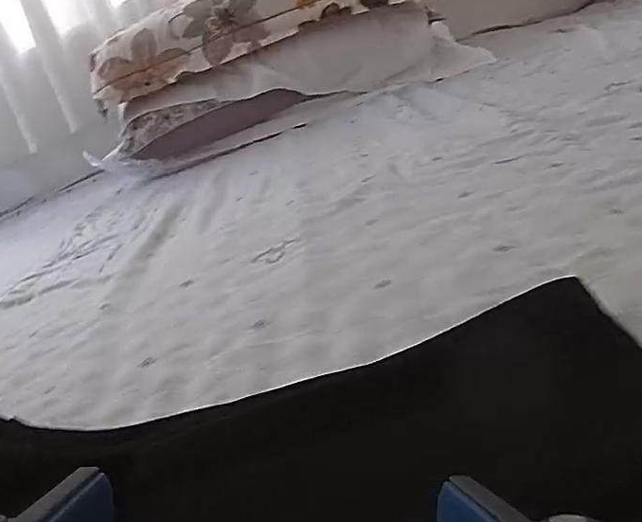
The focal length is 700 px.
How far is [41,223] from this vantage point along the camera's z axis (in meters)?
1.47

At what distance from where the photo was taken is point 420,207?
0.62 metres

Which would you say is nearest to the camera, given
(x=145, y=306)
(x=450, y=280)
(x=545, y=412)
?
(x=545, y=412)

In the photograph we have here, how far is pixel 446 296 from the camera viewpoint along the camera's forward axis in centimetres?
42.4

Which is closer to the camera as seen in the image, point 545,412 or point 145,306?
point 545,412

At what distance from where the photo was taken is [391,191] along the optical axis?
2.273 feet

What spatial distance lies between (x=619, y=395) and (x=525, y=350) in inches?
2.38

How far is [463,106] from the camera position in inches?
37.65

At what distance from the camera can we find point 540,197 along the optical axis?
530mm

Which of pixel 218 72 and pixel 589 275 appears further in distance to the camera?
pixel 218 72

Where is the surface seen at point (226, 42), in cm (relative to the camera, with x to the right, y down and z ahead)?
(-18.0, -43.1, 133.4)

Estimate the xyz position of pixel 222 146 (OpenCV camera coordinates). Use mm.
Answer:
(-192, -226, 1365)

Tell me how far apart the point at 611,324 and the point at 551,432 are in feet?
0.23

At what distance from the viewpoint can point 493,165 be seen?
2.151ft

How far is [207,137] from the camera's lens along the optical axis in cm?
137.1

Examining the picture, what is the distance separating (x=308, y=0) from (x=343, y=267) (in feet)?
3.09

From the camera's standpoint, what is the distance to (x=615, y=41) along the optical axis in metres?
1.06

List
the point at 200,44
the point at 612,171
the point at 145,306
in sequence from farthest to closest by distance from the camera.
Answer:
the point at 200,44, the point at 145,306, the point at 612,171

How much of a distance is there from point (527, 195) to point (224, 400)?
0.977 ft

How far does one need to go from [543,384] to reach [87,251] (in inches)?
31.77

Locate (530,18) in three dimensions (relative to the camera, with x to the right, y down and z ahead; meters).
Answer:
(0.576, -0.665, 1.793)

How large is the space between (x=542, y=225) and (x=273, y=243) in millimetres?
267
